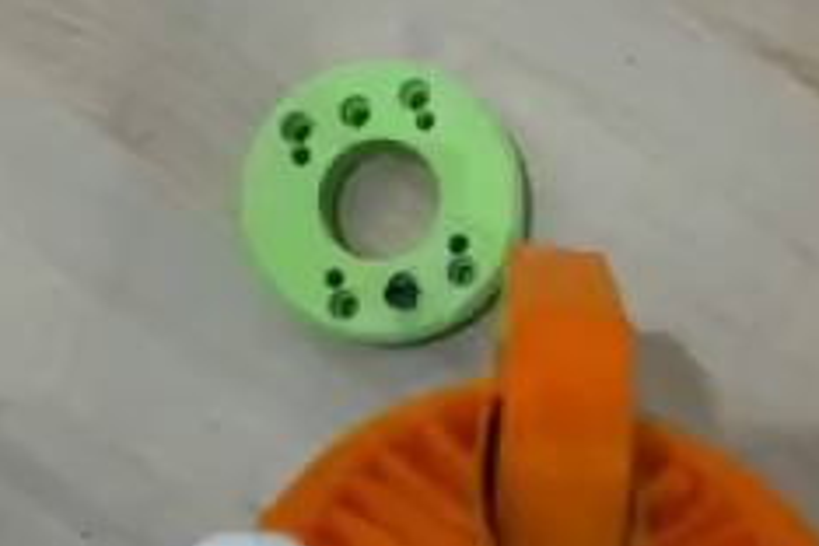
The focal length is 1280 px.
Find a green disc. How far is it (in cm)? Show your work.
Location: (379, 106)
Edge pixels: (243, 201), (523, 201)
Apparent size = 523 - 243 = 280 px
True size: about 8.7 cm
Distance from the camera = focal length * true size / apparent size = 1280 * 8.7 / 280 = 39.8 cm
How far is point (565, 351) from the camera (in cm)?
18.6
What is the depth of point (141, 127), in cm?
42.1
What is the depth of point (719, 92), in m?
0.410
